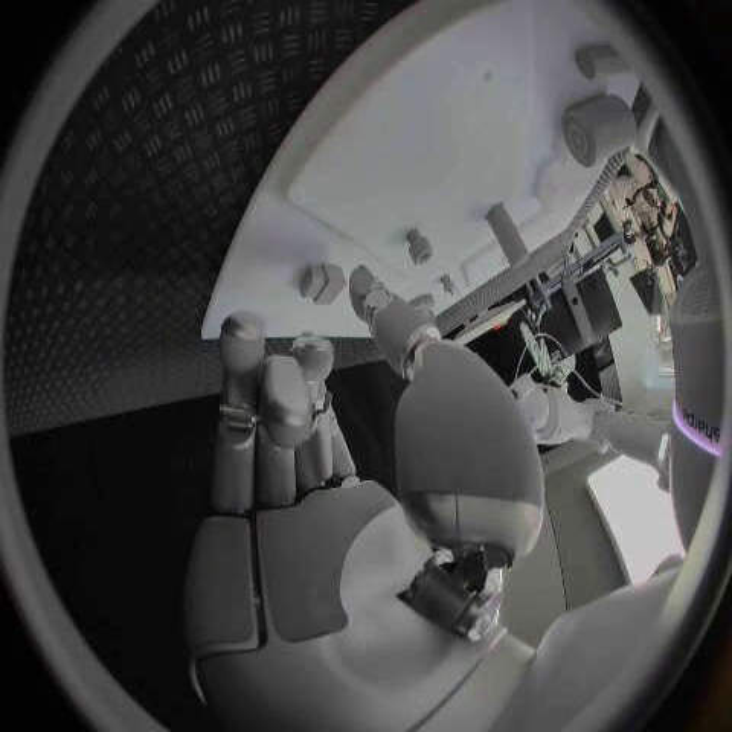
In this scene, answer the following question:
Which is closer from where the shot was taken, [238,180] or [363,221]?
[238,180]

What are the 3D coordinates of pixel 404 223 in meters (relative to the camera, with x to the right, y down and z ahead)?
(0.024, -0.062, 0.101)

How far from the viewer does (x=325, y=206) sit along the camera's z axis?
0.239ft

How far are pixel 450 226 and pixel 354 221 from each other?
7.5cm

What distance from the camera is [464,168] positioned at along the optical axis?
76mm

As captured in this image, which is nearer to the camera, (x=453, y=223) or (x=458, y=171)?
(x=458, y=171)

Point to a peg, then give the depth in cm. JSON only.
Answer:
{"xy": [414, 243], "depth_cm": 10.6}

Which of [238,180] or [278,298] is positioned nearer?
[238,180]

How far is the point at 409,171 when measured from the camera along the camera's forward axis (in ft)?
0.232

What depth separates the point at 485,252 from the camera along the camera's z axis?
19.6 cm

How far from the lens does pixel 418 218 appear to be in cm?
10.1

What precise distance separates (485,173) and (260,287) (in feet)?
0.470

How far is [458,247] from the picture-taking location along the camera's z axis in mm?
151

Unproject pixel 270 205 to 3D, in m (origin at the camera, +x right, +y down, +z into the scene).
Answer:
(-0.039, -0.056, 0.074)

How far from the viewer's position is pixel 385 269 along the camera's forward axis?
15.9 cm

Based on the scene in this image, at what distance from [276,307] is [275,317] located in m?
0.013

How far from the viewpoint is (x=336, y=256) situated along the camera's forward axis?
0.407 feet

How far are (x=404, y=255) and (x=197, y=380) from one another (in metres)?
0.219
